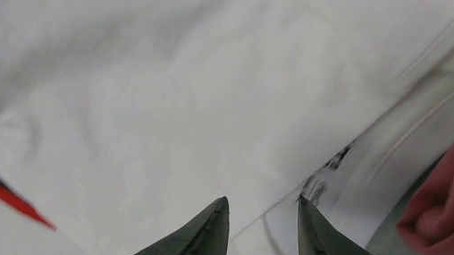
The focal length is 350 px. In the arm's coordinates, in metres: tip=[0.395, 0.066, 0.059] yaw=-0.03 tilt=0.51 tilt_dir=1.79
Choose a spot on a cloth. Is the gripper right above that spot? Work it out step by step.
Cloth: at (442, 218)
Going straight down, the gripper lands at: (276, 167)
Error right in the picture: about 0.074 m
Error up in the picture: about -0.002 m
Picture right, in the arm's axes = (cos(yaw), sin(yaw)) = (cos(-0.03), sin(-0.03)) = (1.000, -0.030)
Picture up, in the arm's axes = (-sin(yaw), cos(yaw)) = (0.030, 1.000)
Move = error right * picture right + error up * picture up = 0.074 * (1.000, -0.030) + (-0.002) * (0.030, 1.000) = (0.074, -0.004) m
Goal = tip + move = (0.395, 0.066) + (0.074, -0.004) = (0.469, 0.062) m
Distance to move = sqrt(0.074^2 + (-0.004)^2) = 0.074 m
Lined up (within 0.02 m)? 0.074 >= 0.02, so no
